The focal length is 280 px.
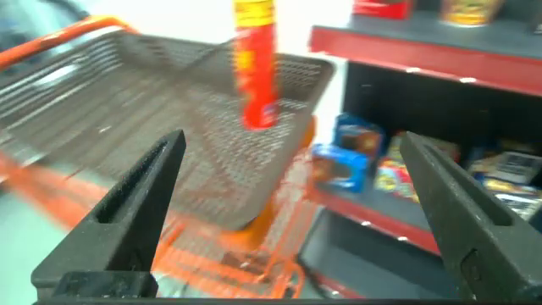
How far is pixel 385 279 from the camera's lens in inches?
35.82

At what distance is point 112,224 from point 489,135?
792 mm

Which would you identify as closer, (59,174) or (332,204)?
(59,174)

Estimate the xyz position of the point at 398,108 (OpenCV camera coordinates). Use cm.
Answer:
(32.6, -11.7, 70.7)

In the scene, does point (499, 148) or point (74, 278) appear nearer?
point (74, 278)

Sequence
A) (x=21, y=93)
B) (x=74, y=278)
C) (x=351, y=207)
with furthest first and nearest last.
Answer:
(x=351, y=207) > (x=21, y=93) > (x=74, y=278)

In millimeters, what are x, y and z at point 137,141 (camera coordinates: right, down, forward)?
(-232, -21, 487)

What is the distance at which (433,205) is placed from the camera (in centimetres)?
10.0

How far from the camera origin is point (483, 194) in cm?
8.5

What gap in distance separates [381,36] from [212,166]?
0.333 meters

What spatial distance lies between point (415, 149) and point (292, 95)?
42.2cm

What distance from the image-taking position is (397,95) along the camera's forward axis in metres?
0.687

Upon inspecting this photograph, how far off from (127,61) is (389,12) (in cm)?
55.0

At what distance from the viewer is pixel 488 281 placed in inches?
2.88

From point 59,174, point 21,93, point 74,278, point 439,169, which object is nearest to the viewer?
point 74,278

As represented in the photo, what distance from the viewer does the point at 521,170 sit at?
59.6cm

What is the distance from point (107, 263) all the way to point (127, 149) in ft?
1.507

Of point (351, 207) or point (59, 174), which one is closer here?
point (59, 174)

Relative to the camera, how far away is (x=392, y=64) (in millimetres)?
431

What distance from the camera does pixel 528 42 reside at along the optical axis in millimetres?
400

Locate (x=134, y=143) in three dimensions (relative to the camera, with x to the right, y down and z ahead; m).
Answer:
(-0.237, -0.018, 0.484)

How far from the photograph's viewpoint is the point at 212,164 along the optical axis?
0.443 metres

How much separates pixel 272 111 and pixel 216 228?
231mm
